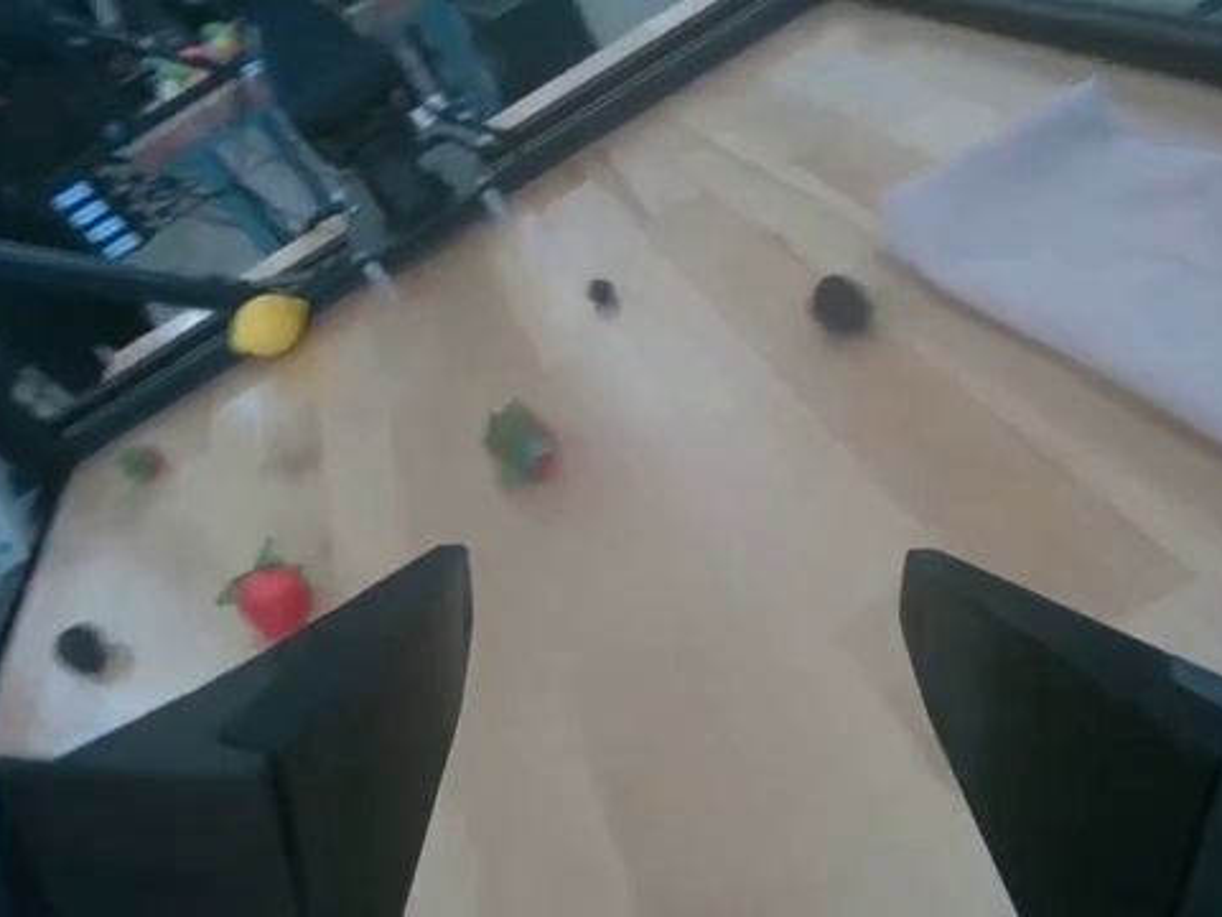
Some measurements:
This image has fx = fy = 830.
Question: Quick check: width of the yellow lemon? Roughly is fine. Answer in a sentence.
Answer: The span of the yellow lemon from edge to edge is 54 mm.

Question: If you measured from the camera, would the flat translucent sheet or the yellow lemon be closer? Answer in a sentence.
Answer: Comparing the flat translucent sheet and the yellow lemon, the smaller distance from the camera belongs to the flat translucent sheet.

